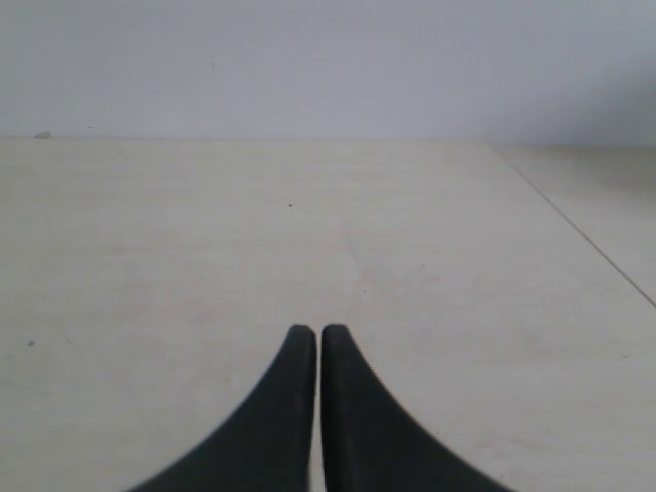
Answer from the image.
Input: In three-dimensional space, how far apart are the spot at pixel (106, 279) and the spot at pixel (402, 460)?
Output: ~14.1 inches
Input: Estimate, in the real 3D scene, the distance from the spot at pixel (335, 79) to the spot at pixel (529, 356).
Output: ~14.9 inches
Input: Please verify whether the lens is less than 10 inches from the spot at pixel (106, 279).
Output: No
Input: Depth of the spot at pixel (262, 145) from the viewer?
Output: ~24.0 inches
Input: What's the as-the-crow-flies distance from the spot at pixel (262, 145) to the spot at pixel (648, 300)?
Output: ~16.5 inches
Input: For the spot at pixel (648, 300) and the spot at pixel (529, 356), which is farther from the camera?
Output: The spot at pixel (648, 300)
